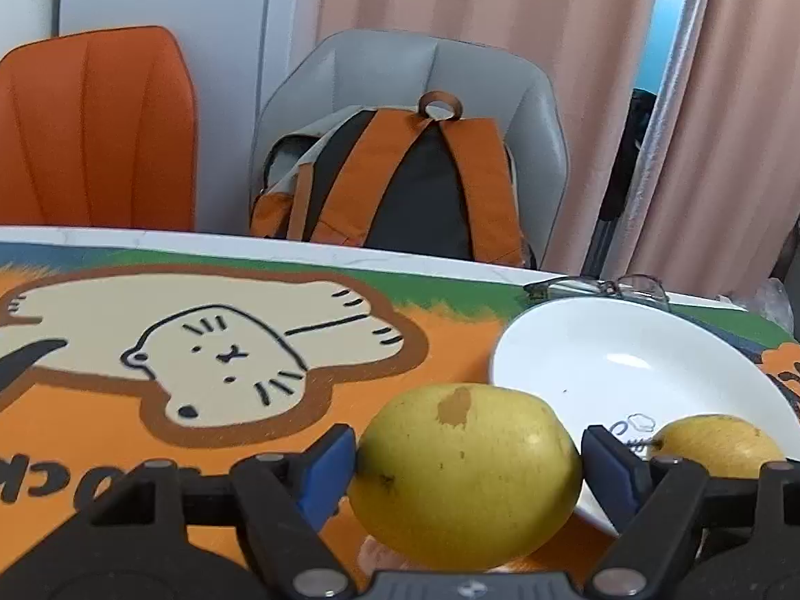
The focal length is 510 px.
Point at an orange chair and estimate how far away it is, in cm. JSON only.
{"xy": [81, 129], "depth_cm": 68.6}
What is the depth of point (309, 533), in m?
0.071
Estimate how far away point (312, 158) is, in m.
0.644
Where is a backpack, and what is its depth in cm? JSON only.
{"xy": [401, 184], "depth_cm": 63.5}
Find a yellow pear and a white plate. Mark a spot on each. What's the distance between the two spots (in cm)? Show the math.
Yellow pear: at (466, 476), depth: about 11.8 cm
White plate: at (586, 349), depth: about 32.9 cm
Gap in the image plane: about 7.8 cm
Depth gap = 32.9 - 11.8 = 21.1 cm
Total distance = sqrt(gap in the image plane^2 + depth gap^2) = sqrt(7.8^2 + 21.1^2) = 22.5 cm
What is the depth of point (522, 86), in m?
0.718
